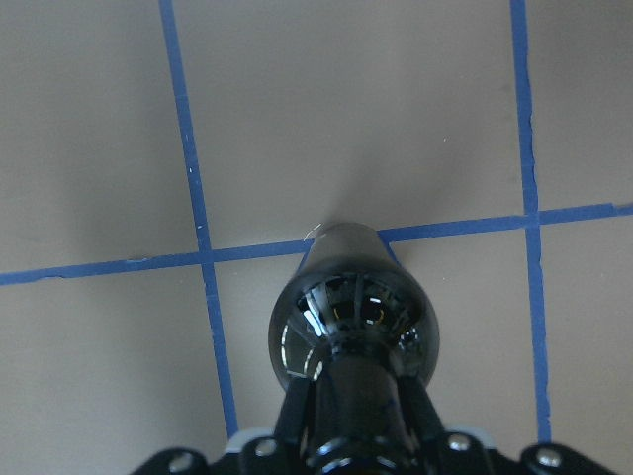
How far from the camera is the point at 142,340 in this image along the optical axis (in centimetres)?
37.1

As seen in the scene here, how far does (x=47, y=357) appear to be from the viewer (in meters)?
0.38

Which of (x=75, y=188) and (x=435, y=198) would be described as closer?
(x=435, y=198)

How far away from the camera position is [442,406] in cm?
35.0

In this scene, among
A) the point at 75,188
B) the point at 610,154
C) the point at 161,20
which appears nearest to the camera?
the point at 610,154

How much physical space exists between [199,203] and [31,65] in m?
0.17

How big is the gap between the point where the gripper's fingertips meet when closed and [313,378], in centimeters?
1.7

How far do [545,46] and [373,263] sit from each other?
21.4 centimetres

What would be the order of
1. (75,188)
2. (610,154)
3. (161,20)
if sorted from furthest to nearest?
(75,188), (161,20), (610,154)

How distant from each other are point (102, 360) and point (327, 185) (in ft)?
0.78

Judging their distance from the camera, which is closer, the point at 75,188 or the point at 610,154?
the point at 610,154

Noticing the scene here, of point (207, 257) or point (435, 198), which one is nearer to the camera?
point (435, 198)

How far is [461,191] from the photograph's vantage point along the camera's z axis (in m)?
0.33

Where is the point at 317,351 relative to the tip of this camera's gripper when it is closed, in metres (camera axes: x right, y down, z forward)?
(-0.013, -0.014, 0.019)

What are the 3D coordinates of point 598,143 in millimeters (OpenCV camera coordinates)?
(189, -62, 312)

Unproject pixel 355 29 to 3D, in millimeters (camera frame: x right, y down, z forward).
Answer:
(23, -144, 319)

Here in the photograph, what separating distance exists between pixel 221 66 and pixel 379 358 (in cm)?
25.7

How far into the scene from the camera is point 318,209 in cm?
34.0

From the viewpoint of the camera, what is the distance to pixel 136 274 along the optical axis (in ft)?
1.19

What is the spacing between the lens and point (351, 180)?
13.16 inches

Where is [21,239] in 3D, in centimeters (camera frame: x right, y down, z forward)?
(-24.5, 0.4, 37.1)

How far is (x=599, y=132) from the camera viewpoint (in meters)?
0.31

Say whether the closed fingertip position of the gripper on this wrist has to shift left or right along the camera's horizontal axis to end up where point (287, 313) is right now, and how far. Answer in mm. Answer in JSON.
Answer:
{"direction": "left", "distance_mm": 26}

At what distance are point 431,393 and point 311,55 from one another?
0.27 metres

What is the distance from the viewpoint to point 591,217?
31.9 cm

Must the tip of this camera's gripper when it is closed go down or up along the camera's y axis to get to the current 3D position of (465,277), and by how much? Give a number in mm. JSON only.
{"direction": "up", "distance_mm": 29}

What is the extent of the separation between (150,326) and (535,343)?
29.7 centimetres
